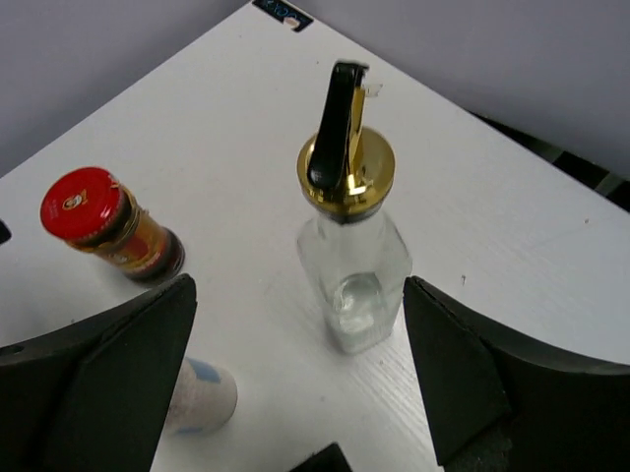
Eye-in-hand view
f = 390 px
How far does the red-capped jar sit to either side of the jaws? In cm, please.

left by 16.9

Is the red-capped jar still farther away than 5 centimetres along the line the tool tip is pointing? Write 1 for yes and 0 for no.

1

